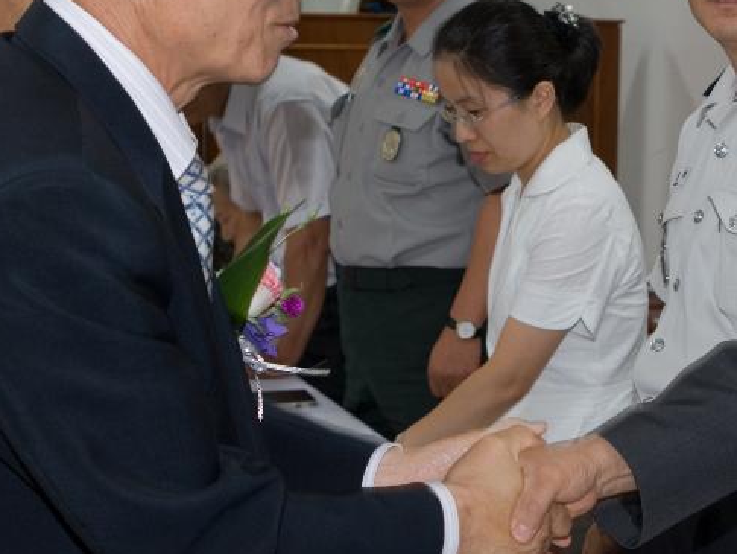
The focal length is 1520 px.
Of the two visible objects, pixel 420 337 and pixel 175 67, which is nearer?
pixel 175 67

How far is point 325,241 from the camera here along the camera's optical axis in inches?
163

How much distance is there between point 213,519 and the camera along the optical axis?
1.21 metres

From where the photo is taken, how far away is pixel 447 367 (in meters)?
3.26

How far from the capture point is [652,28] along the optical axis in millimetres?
8477

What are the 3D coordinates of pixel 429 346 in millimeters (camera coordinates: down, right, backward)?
(172, 153, -3808)

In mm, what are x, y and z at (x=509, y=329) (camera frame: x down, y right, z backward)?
(92, 247, -2652)

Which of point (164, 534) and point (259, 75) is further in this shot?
point (259, 75)

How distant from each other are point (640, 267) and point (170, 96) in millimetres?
1508

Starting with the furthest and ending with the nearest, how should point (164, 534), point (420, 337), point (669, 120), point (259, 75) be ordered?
point (669, 120)
point (420, 337)
point (259, 75)
point (164, 534)

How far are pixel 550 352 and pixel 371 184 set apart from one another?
49.6 inches

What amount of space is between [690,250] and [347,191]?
5.59ft

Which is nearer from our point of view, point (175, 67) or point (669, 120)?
point (175, 67)

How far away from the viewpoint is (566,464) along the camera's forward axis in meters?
1.73

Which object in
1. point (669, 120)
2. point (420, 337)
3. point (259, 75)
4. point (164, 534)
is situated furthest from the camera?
point (669, 120)

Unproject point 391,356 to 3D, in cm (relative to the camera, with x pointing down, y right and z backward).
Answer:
(20, 6, -382)

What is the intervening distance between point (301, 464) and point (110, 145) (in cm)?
70

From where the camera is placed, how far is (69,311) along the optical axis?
1.13 meters

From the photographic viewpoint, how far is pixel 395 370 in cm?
379

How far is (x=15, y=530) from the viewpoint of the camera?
124cm

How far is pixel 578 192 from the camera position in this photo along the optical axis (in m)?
2.69

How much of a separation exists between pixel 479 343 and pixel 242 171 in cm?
125

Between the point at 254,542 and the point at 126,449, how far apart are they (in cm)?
14
